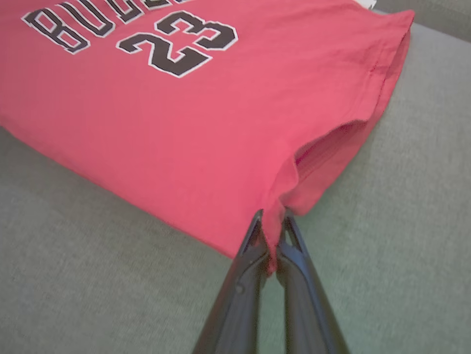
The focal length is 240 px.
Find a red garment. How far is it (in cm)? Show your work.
Pixel: (204, 102)
Edges: (5, 128), (372, 128)
Size in pixels = 372 - 5 = 367 px
True size ~ 29.9 cm
Distance from the camera = focal length * true size / size in pixels = 240 * 29.9 / 367 = 19.6 cm
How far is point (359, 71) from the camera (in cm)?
21.9
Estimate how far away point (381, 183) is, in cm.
19.4
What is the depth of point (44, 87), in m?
0.20
